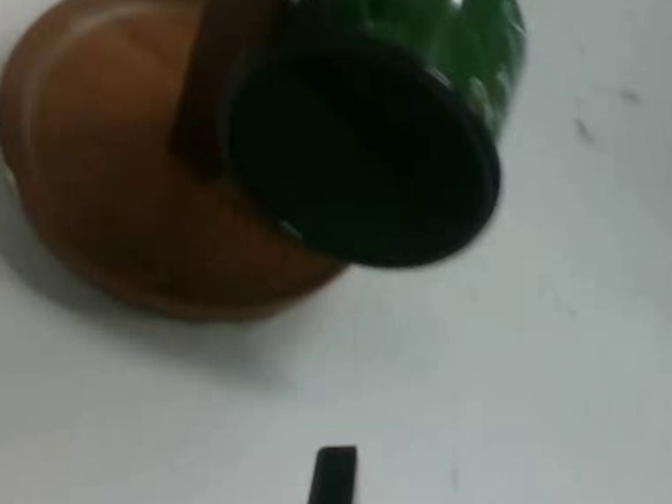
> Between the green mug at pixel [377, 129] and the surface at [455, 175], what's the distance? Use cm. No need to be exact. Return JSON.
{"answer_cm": 4}
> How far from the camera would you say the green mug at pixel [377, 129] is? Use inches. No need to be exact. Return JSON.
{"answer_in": 15}
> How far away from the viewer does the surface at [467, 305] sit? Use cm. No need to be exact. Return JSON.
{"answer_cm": 45}
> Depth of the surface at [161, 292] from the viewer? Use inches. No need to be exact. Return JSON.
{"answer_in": 15}
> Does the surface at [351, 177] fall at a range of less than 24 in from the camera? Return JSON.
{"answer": true}
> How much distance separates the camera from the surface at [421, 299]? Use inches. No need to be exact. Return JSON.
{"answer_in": 17}
